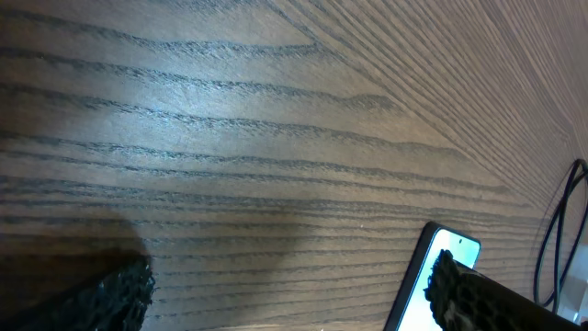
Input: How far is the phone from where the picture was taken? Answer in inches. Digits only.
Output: 7.5
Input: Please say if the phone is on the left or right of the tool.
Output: right
